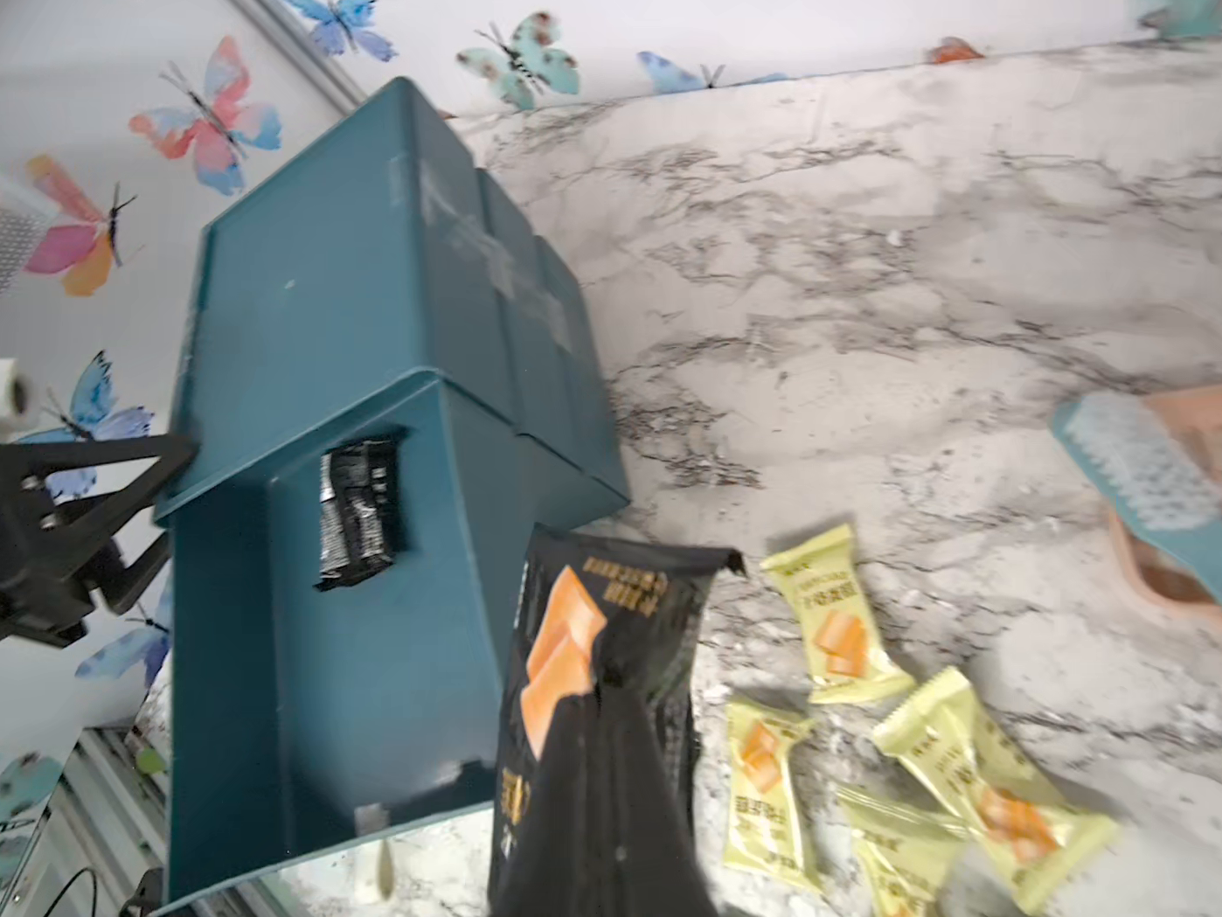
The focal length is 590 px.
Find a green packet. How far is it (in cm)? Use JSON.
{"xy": [941, 736], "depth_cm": 28.5}
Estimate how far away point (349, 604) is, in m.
0.318
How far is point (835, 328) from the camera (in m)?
0.404
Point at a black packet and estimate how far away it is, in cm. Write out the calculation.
Pixel: (359, 466)
Edge pixels: (321, 512), (400, 516)
Apparent size = sqrt((400 - 321)^2 + (516 - 512)^2) = 79 px
Real size ≈ 4.2 cm
Depth = focal length * real size / apparent size = 590 * 4.2 / 79 = 31.4 cm
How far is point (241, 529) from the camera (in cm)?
34.1
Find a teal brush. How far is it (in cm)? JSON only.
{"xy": [1163, 496], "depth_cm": 26.4}
